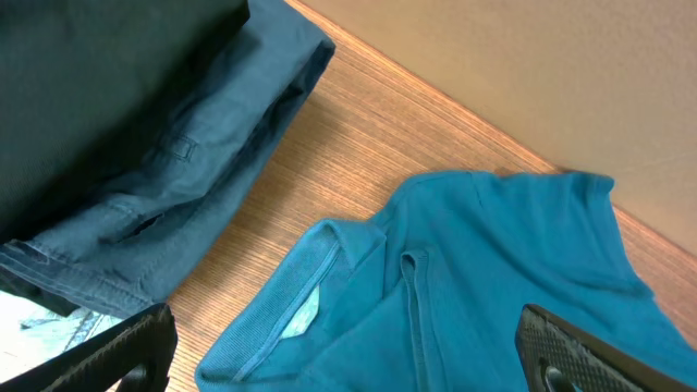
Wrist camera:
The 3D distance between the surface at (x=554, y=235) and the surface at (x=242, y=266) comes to 332 mm.
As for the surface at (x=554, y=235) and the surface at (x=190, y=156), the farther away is the surface at (x=554, y=235).
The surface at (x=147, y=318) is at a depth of 83 mm.
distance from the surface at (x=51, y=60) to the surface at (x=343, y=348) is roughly 266 mm
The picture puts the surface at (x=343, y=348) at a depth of 288 mm.
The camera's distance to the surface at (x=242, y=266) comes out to 293 mm.
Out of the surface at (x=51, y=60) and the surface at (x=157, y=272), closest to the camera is the surface at (x=51, y=60).
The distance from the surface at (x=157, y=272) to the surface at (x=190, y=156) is 75 mm.
